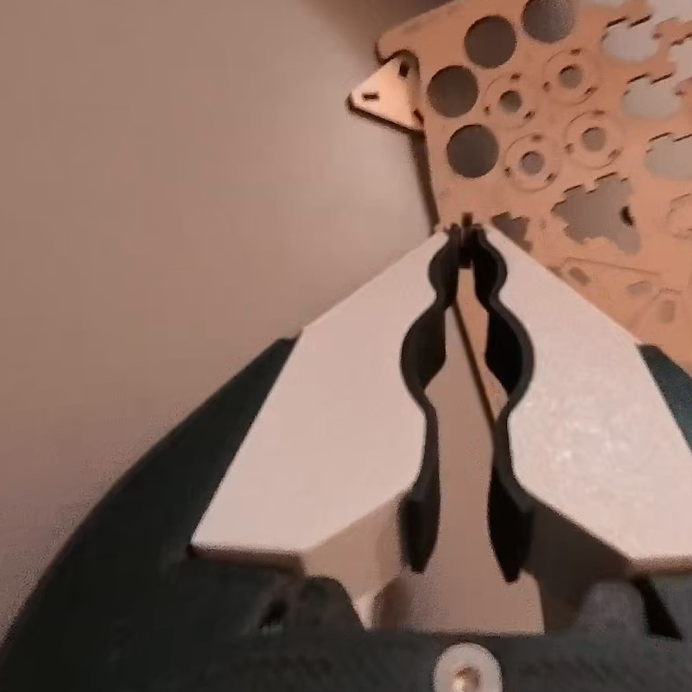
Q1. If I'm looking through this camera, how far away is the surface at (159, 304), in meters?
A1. 0.156 meters

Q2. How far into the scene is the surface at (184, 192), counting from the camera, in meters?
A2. 0.162 meters

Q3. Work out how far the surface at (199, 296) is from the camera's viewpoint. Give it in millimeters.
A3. 158 millimeters

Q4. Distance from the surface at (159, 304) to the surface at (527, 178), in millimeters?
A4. 107 millimeters

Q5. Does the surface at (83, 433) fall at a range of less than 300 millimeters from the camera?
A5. yes

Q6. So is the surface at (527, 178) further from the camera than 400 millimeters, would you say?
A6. no

